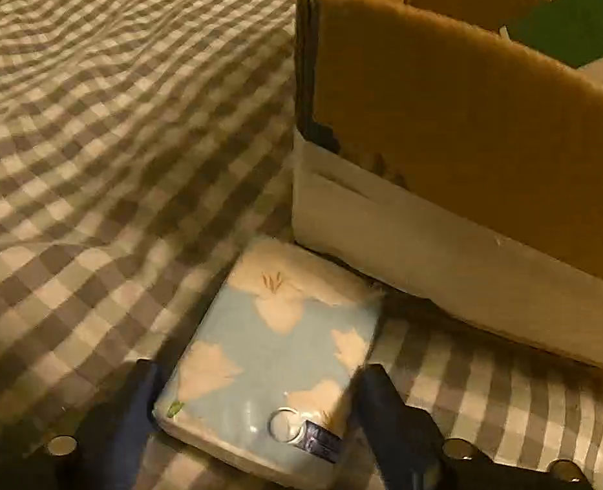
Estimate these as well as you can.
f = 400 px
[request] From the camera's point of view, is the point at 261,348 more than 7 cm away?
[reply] Yes
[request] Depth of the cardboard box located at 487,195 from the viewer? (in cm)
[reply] I'd estimate 8.5 cm.
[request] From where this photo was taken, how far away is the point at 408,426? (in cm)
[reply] The depth is 8.4 cm.
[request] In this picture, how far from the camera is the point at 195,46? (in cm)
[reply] It's 23.6 cm away.
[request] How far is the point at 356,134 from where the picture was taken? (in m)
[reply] Roughly 0.089 m from the viewpoint.
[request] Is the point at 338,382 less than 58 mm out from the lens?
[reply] No
